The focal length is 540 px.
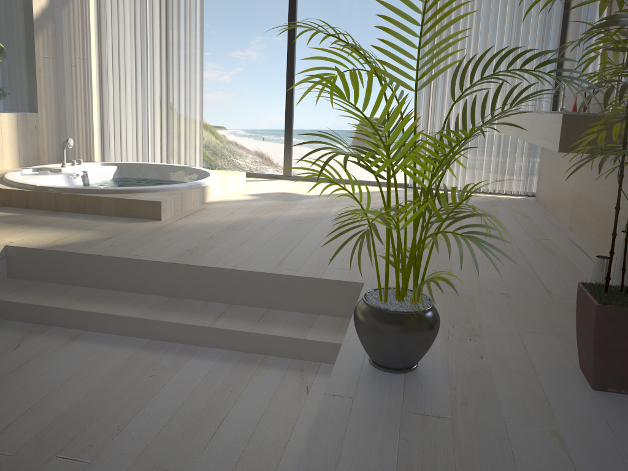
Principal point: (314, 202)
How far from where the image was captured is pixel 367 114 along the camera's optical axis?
15380mm

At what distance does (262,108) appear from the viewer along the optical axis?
1530 centimetres

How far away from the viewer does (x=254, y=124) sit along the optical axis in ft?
50.3

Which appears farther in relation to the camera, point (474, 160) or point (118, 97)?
point (118, 97)

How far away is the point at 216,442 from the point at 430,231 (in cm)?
215

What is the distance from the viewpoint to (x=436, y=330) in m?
1.57

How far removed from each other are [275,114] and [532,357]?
14.1 metres

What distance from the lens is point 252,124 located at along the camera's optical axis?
15340mm

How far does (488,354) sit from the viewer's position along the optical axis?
1.76 meters

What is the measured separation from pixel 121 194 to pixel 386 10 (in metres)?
12.8

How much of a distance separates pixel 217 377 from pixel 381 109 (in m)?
13.8

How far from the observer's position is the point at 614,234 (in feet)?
4.96

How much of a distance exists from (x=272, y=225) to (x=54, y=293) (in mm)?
1324

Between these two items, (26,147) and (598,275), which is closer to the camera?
(598,275)

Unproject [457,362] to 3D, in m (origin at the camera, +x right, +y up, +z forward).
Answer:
(0.45, -0.50, 1.69)

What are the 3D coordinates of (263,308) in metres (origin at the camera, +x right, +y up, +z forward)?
(-0.24, -0.49, 2.52)

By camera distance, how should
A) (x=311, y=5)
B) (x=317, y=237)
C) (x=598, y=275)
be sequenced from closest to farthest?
(x=598, y=275)
(x=317, y=237)
(x=311, y=5)

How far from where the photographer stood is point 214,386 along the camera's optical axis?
200 centimetres

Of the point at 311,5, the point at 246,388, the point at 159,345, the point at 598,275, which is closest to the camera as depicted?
the point at 246,388

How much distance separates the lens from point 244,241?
304cm

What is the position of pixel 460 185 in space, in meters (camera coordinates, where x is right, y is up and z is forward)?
(1.37, 0.16, 5.10)

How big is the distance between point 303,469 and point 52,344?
5.05 ft

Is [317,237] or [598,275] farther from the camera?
[317,237]
